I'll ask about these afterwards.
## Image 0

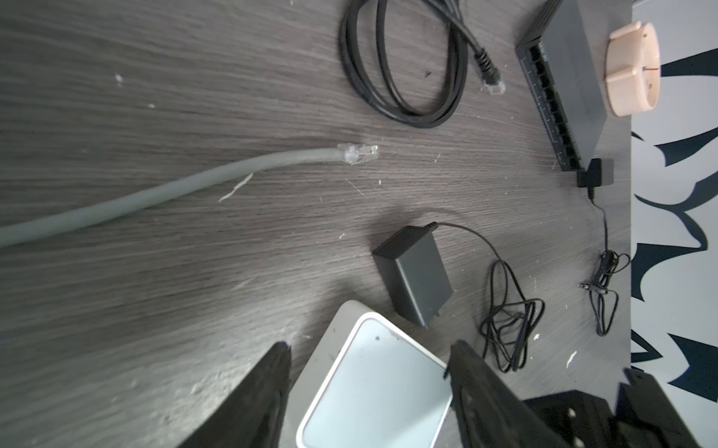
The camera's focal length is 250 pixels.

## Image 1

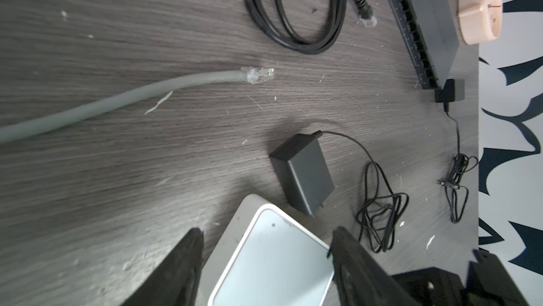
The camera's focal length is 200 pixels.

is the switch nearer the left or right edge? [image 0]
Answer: right
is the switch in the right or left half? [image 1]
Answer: right
